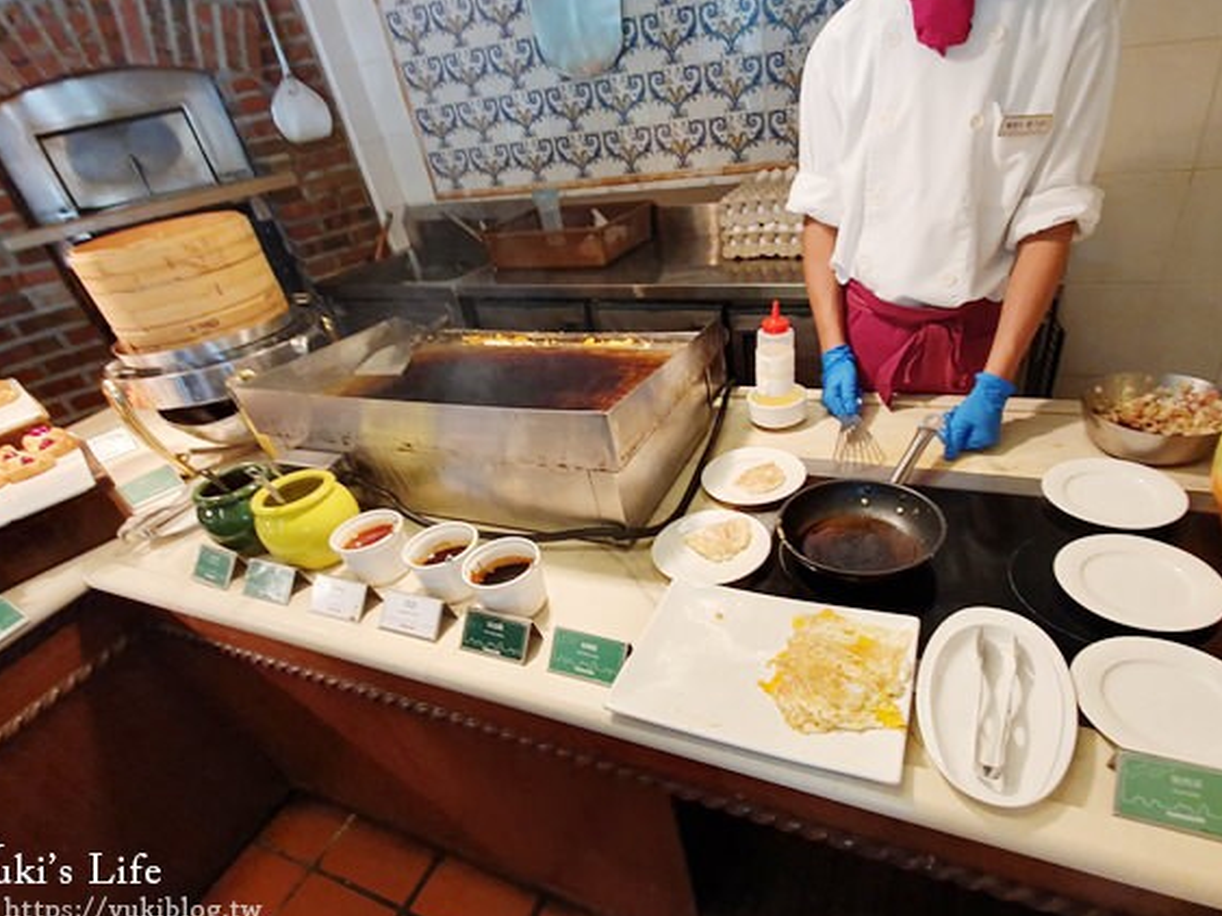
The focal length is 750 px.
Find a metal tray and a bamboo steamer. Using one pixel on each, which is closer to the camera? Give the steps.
Metal tray: pixel (495, 437), depth ≈ 105.0 cm
Bamboo steamer: pixel (179, 281), depth ≈ 126.0 cm
Compare the depths: 105.0 < 126.0
Closer to the camera: metal tray
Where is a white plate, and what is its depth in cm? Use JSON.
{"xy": [730, 673], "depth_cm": 85.6}
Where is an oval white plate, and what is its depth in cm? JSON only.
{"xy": [1177, 704], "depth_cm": 77.1}
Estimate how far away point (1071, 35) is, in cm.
120.3
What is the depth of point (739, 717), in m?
0.810
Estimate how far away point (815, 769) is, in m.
0.771
